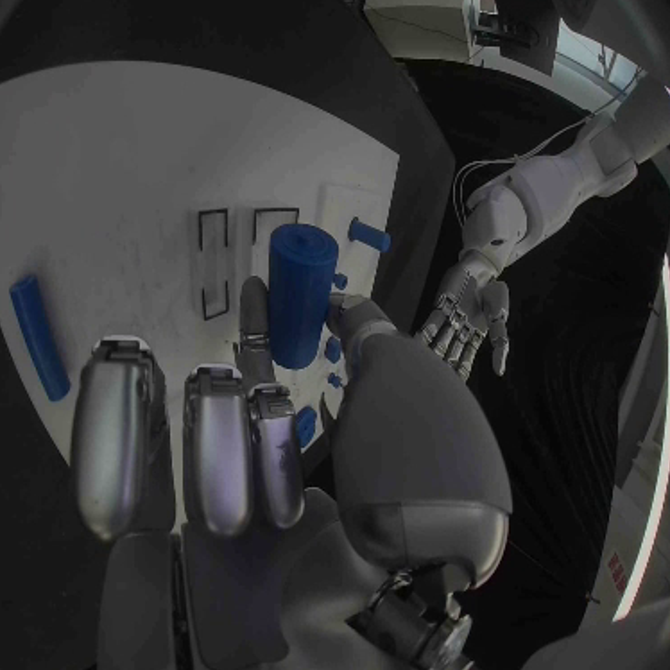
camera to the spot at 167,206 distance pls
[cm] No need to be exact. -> 11cm
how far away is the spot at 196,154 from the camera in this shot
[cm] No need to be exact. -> 11cm
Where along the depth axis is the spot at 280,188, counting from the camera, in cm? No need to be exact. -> 16cm
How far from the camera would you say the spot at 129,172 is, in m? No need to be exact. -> 0.08m
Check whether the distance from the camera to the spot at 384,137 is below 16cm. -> no
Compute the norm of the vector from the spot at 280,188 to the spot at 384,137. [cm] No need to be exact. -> 17cm
